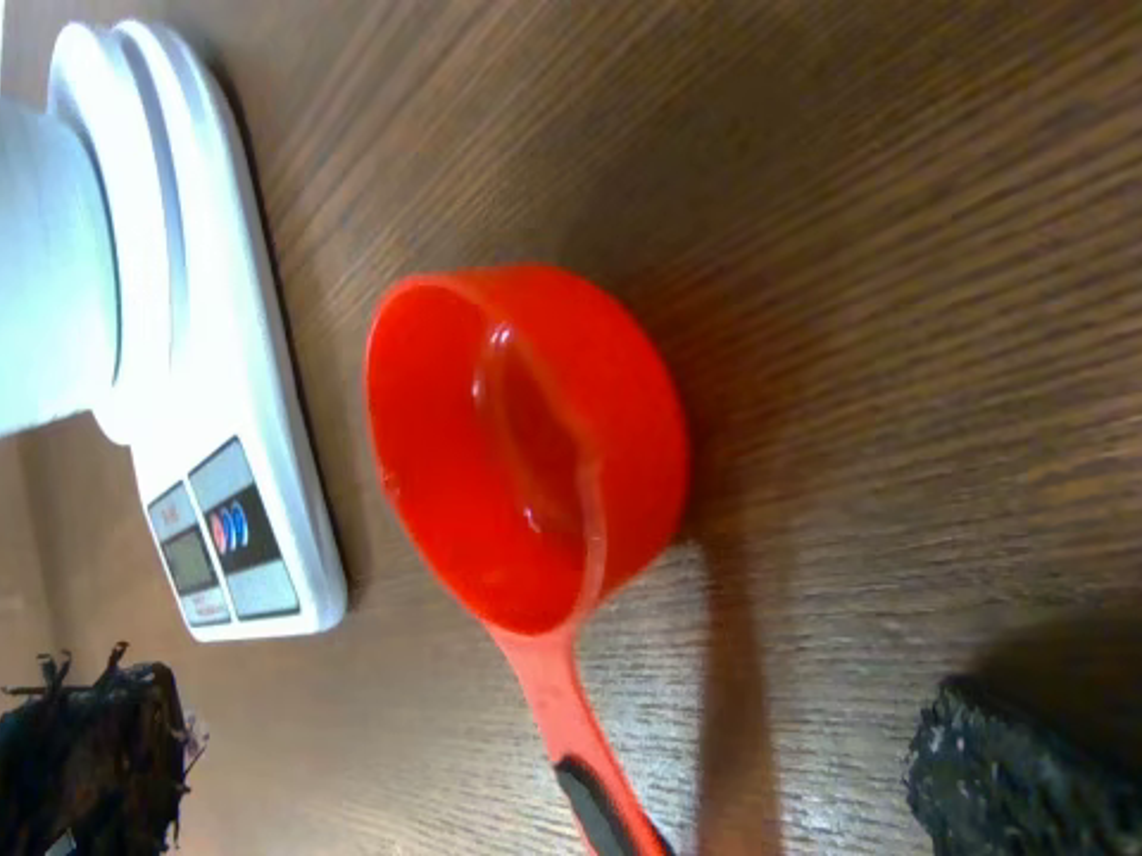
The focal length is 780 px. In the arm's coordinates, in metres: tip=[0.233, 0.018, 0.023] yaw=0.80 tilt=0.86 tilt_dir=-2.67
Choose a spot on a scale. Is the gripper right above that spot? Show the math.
Scale: at (98, 298)
Spot straight below the gripper: (749, 621)
Offset right in the picture ≈ -0.211 m
Offset up in the picture ≈ 0.046 m
Picture right, in the arm's axes = (cos(yaw), sin(yaw)) = (cos(0.80), sin(0.80)) = (0.697, 0.717)
Picture up, in the arm's axes = (-sin(yaw), cos(yaw)) = (-0.717, 0.697)
Move = offset right × picture right + offset up × picture up = -0.211 × (0.697, 0.717) + 0.046 × (-0.717, 0.697) = (-0.180, -0.119) m
New position = tip + move = (0.233, 0.018) + (-0.180, -0.119) = (0.053, -0.101) m
Distance to move = √((-0.180)² + (-0.119)²) = 0.216 m
Lined up (within 0.02 m)? 0.216 ≥ 0.02, so no
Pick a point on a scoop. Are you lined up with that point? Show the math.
Scoop: at (519, 538)
Spot straight below the gripper: (749, 621)
Offset right in the picture ≈ -0.041 m
Offset up in the picture ≈ 0.006 m
Picture right, in the arm's axes = (cos(yaw), sin(yaw)) = (cos(0.80), sin(0.80)) = (0.697, 0.717)
Picture up, in the arm's axes = (-sin(yaw), cos(yaw)) = (-0.717, 0.697)
Move = offset right × picture right + offset up × picture up = -0.041 × (0.697, 0.717) + 0.006 × (-0.717, 0.697) = (-0.033, -0.025) m
New position = tip + move = (0.233, 0.018) + (-0.033, -0.025) = (0.200, -0.007) m
Distance to move = √((-0.033)² + (-0.025)²) = 0.041 m
Lined up (within 0.02 m)? 0.041 ≥ 0.02, so no
